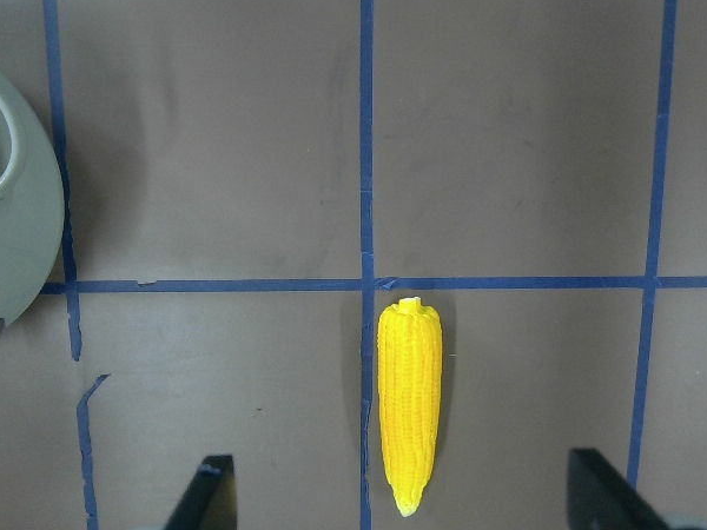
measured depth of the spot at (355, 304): 0.457 m
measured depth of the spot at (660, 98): 0.432 m
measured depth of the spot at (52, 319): 0.456 m
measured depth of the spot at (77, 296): 0.453 m
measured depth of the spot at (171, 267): 0.450 m
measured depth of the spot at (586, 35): 0.424 m
